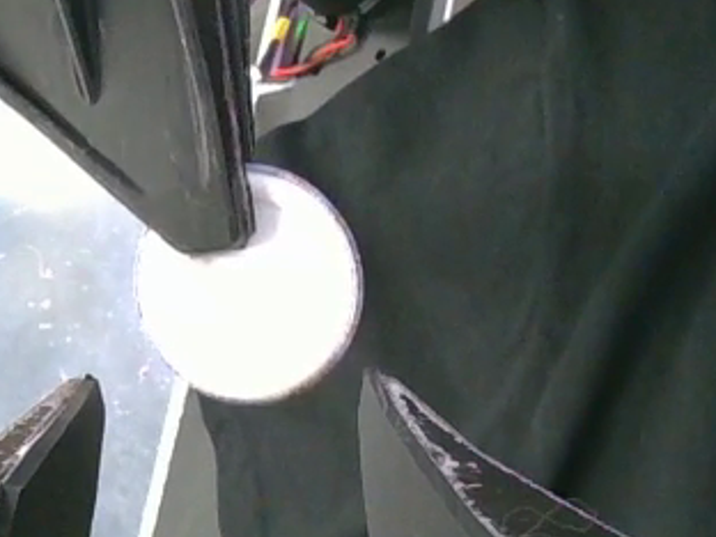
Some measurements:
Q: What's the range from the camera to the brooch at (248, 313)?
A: Approx. 15.9 centimetres.
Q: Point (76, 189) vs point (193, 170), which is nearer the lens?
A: Point (193, 170).
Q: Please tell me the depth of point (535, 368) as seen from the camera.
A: Approx. 29.8 centimetres.
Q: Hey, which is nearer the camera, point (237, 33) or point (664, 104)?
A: Point (237, 33).
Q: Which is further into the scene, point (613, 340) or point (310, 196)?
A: Point (613, 340).
